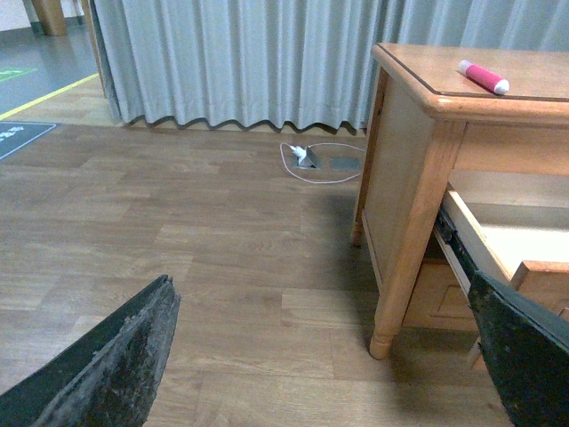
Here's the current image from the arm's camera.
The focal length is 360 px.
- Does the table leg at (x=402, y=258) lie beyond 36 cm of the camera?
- yes
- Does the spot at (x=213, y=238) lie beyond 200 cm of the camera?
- no
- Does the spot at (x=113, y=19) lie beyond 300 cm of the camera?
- no
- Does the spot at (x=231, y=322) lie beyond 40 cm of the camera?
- yes
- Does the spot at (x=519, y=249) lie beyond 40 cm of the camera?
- yes
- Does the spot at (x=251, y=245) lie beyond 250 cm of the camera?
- no
